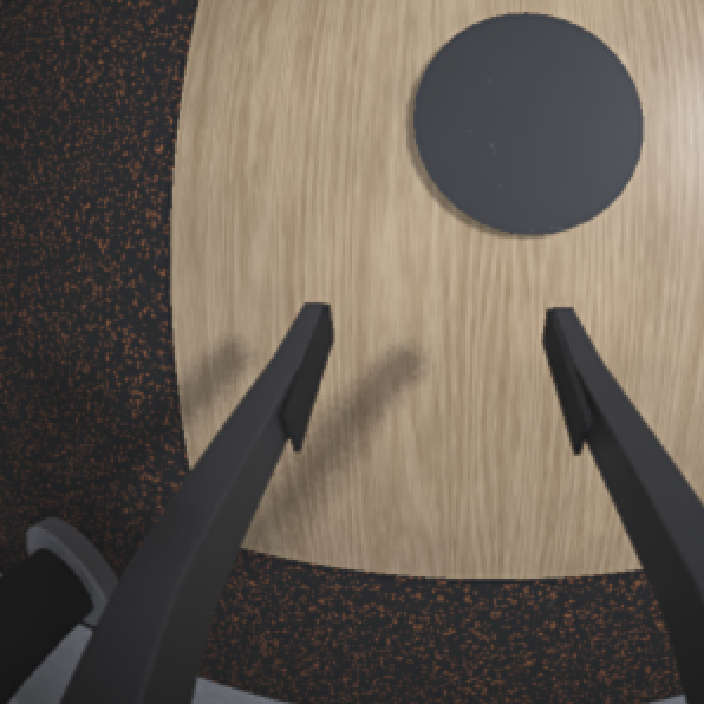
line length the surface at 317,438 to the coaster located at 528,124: 16 centimetres
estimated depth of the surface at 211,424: 23 centimetres
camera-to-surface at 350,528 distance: 22 centimetres
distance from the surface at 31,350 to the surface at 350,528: 23 centimetres
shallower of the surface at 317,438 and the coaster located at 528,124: the coaster located at 528,124
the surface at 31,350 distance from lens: 26 centimetres
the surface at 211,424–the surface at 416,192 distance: 15 centimetres
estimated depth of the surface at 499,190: 16 centimetres
